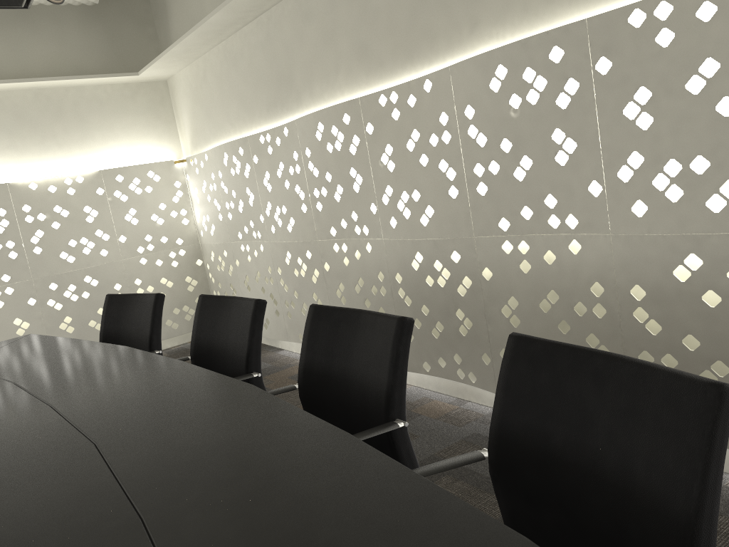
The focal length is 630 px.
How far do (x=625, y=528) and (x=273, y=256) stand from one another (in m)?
3.22

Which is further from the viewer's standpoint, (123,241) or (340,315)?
(123,241)

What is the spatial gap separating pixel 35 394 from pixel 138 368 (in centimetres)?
26

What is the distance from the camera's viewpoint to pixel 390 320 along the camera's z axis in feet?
4.67

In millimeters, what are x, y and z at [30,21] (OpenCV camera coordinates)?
(-2282, -1719, 4311)

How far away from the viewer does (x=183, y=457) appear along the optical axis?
109cm

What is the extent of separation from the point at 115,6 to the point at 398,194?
3151 mm

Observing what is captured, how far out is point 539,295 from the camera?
227 cm

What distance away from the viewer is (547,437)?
1024 mm

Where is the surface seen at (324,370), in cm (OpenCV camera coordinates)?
(-10, 25, 162)

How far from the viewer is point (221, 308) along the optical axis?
7.01ft

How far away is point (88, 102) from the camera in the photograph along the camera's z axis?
14.9ft

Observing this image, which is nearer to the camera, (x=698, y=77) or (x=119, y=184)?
(x=698, y=77)

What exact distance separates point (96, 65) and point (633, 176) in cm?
403

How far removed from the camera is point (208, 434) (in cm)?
117

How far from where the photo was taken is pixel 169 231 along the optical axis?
4.77 m

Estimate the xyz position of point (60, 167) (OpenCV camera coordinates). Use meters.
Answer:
(-2.14, -0.75, 4.45)

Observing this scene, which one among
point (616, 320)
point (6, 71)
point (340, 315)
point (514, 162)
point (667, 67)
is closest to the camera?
point (340, 315)

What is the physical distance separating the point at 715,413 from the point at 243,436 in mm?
751

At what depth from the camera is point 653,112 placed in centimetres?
177

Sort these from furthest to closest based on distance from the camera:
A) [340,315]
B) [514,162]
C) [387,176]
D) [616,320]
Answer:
[387,176]
[514,162]
[616,320]
[340,315]

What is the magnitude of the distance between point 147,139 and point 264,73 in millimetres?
1587

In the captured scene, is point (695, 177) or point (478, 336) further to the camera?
point (478, 336)
